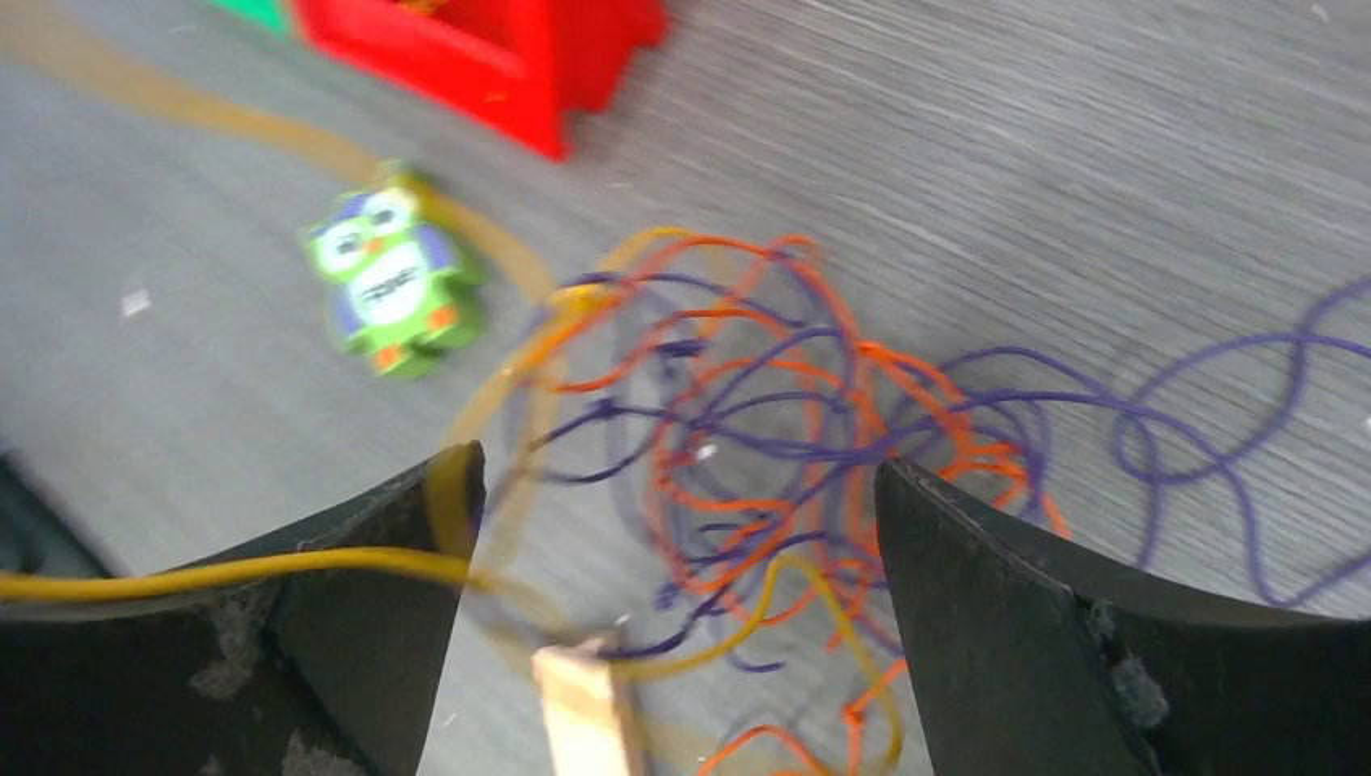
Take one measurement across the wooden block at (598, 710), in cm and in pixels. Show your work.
Physical span ≈ 2.7 cm
Endpoints: (546, 722), (631, 703)
Span in pixels = √((631 − 546)² + (722 − 703)²) = 87 px
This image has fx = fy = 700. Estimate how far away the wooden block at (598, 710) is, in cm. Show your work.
Distance from the camera = focal length × physical span / span in pixels = 700 × 2.7 / 87 = 21.7 cm
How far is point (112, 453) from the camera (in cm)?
31.2
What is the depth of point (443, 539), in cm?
12.8
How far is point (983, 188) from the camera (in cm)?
20.5
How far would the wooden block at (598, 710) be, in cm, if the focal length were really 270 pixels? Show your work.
Distance from the camera = focal length × physical span / span in pixels = 270 × 2.7 / 87 = 8.4 cm
